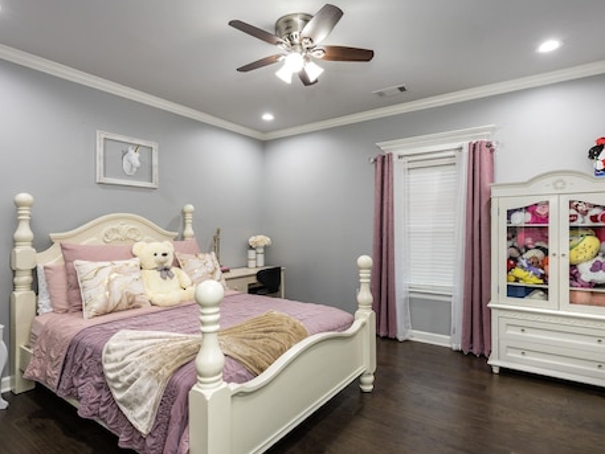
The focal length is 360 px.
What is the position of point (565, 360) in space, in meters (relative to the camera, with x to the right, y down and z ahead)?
(2.11, 1.07, 2.89)

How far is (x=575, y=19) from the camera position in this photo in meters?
2.46

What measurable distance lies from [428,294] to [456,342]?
1.84ft

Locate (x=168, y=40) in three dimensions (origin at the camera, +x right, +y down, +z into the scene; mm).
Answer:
(-993, -1379, 2687)

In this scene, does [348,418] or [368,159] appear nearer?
[348,418]

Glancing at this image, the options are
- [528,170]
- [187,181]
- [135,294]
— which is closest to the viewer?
[135,294]

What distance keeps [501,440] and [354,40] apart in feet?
9.32

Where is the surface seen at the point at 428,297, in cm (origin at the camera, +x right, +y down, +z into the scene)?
(140, 78, 402)

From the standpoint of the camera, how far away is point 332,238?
4632 millimetres

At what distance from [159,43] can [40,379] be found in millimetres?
2557

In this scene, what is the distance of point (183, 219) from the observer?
4.14 m

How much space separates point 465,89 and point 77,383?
4084mm

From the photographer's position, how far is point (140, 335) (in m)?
2.06

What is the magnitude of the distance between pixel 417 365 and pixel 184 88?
347 centimetres

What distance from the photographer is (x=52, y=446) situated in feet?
6.72

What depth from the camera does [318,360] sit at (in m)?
2.24

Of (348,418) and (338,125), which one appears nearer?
(348,418)

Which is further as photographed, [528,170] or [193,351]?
[528,170]

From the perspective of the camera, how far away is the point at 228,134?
15.5 ft

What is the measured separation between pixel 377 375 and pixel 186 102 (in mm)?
3395

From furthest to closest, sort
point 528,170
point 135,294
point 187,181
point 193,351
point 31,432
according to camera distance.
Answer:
point 187,181 → point 528,170 → point 135,294 → point 31,432 → point 193,351

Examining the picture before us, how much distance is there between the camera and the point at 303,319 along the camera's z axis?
259 centimetres

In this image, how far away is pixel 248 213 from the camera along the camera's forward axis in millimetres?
5023
